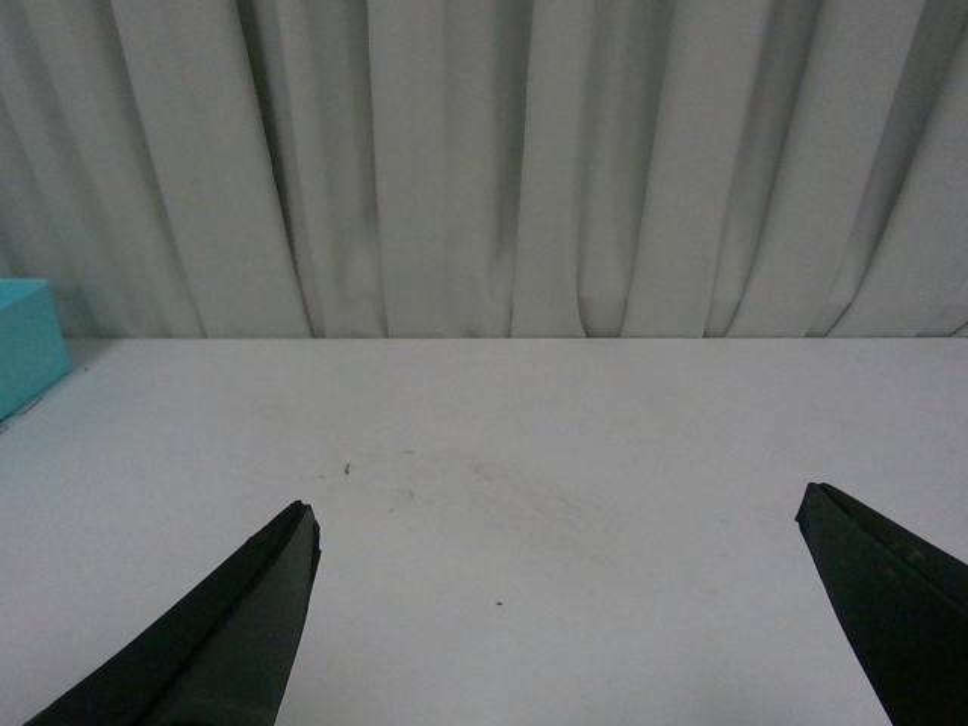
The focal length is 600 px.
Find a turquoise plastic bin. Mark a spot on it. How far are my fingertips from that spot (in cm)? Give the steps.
Where the fingertips would meet: pixel (531, 505), depth ≈ 10.0 cm
Turquoise plastic bin: pixel (35, 359), depth ≈ 59.9 cm
Forward = object depth − fingertip depth = 59.9 − 10.0 = 49.9 cm
Right of the fingertips ≈ -45.9 cm
Down from the fingertips ≈ -3.4 cm
Total distance = √(forward² + right² + down²) = √(49.9² + (-45.9)² + (-3.4)²) = 67.9 cm
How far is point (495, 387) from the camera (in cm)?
62.8
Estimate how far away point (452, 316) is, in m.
0.664
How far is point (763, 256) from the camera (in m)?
0.616
